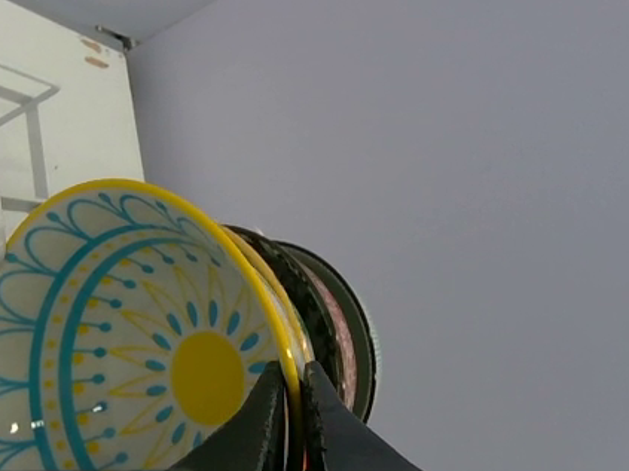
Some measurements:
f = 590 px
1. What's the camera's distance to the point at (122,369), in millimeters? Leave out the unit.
202
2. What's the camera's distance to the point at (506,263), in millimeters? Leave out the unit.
516
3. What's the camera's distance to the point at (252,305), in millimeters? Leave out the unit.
183
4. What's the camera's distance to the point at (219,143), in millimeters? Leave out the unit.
661
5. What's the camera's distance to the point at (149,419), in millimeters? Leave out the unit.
197
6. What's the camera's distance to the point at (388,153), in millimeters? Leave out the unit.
574
